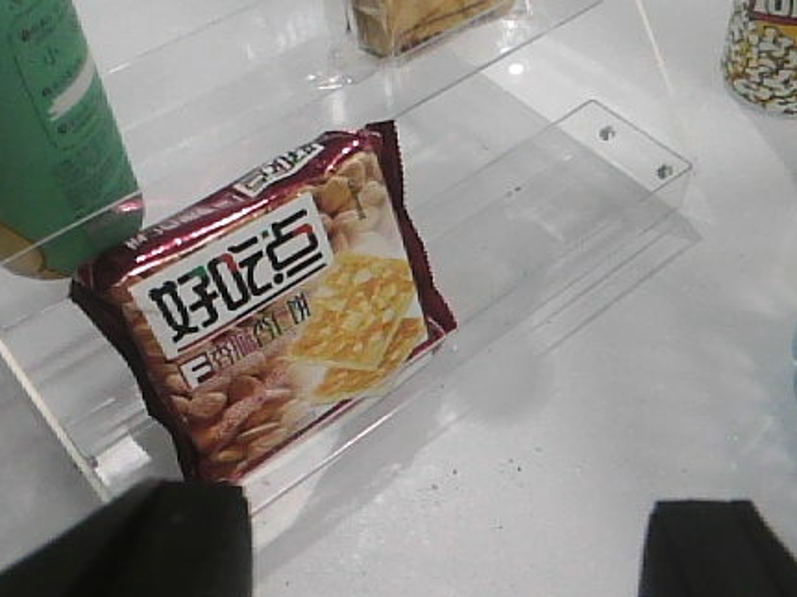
the snack packet near x=270, y=305 - width ... 5.2 in.
camera depth of the snack packet near x=270, y=305 ... 14.5 in.
